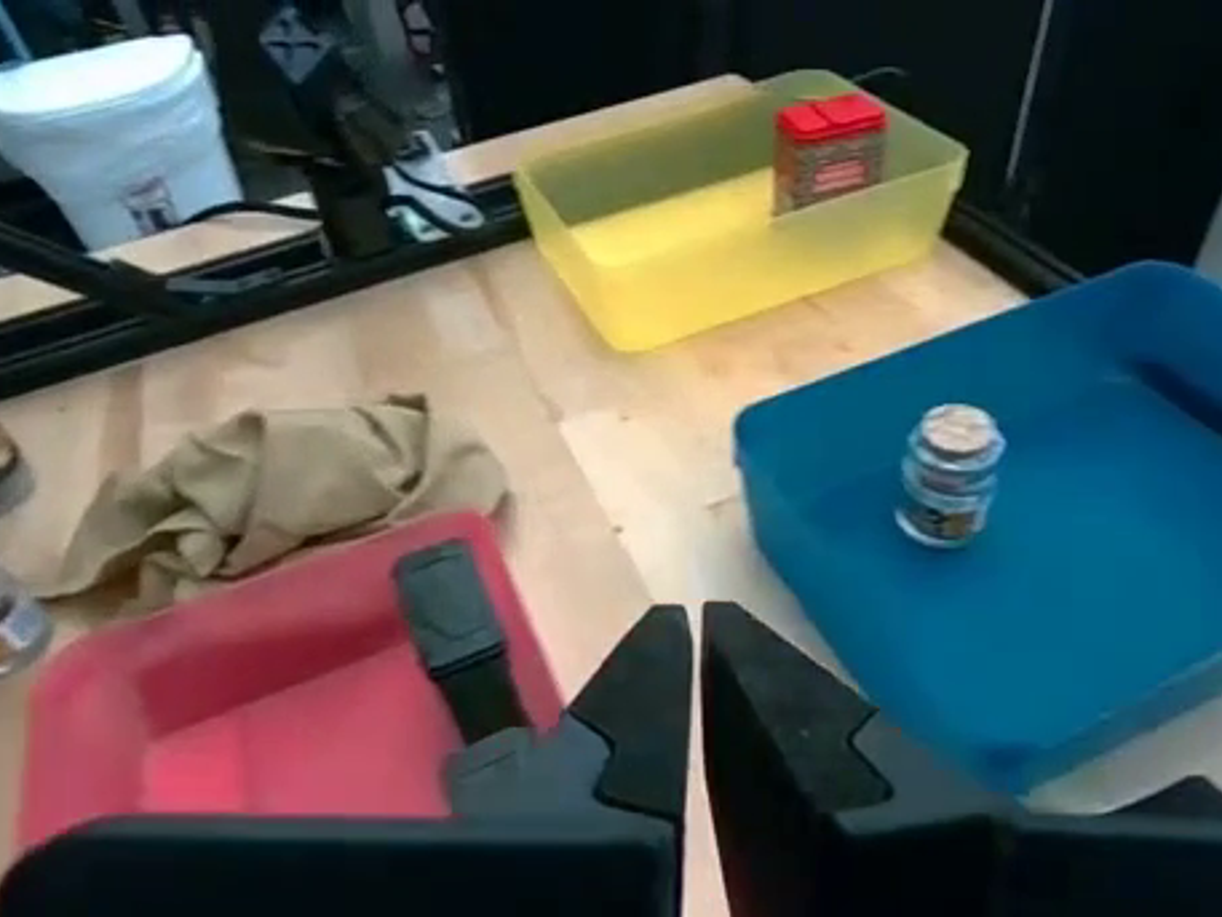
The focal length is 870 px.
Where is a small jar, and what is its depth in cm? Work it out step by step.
Location: (955, 450)
Endpoints: (934, 547), (963, 405)
Apparent span = sqrt((963 - 934)^2 + (547 - 405)^2) = 145 px
Real span: about 6.6 cm
Distance from the camera = focal length * real span / apparent span = 870 * 6.6 / 145 = 39.6 cm
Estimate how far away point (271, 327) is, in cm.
60.3
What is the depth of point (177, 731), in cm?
37.7
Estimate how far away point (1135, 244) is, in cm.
167.4
